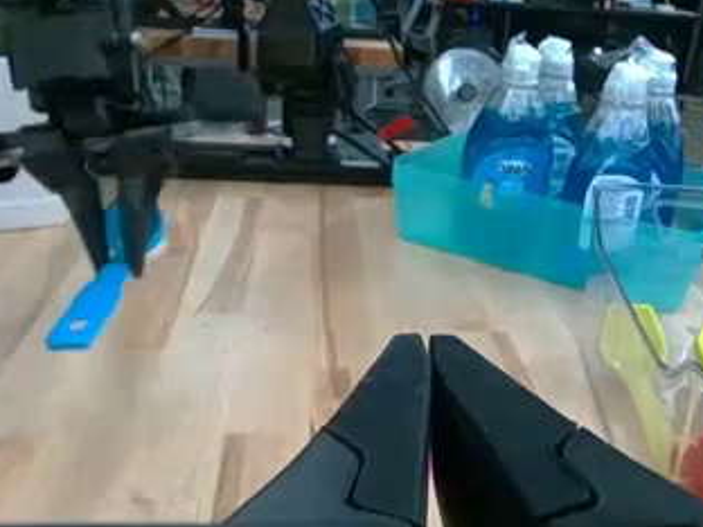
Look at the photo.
### How far does the camera sit from the spot at column 377, row 129?
[A] 0.243 m [B] 0.543 m [C] 0.813 m [D] 0.363 m
[C]

### Check whether the distance from the camera to the spot at column 143, row 86 exceeds 0.2 m.
[A] No [B] Yes
[B]

### how far apart the brush at column 95, row 300 and the spot at column 395, row 478
[A] 1.938 m [B] 0.223 m [C] 0.458 m [D] 0.942 m
[C]

### depth check: the brush at column 95, row 300 vs the spot at column 501, row 487, which is farther
[A] the brush at column 95, row 300 [B] the spot at column 501, row 487
[A]

